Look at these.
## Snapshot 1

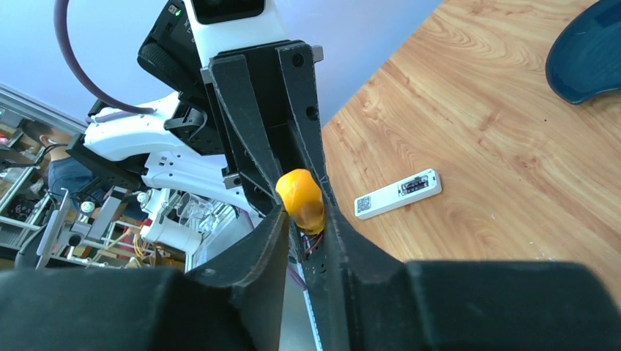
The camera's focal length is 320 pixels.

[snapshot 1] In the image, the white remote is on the right.
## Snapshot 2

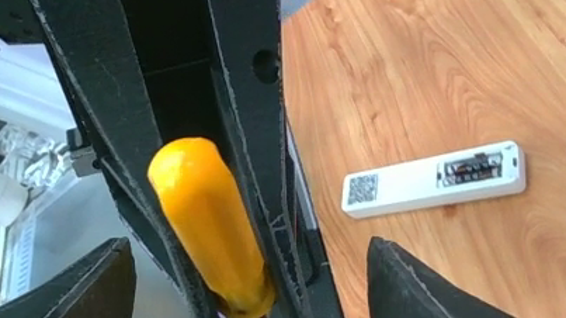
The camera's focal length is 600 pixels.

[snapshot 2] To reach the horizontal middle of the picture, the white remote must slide left.
